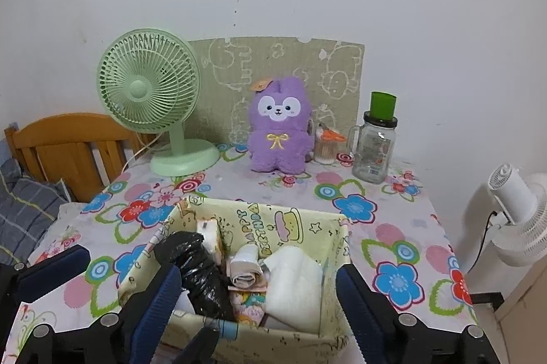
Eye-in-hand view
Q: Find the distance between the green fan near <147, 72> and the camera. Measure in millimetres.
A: about 380 millimetres
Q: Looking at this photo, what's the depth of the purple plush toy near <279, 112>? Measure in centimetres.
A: about 51.4 centimetres
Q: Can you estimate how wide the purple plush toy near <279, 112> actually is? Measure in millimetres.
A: about 120 millimetres
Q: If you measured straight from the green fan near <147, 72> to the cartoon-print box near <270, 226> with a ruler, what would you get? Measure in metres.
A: about 0.340 metres
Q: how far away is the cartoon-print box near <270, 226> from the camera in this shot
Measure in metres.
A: about 0.297 metres
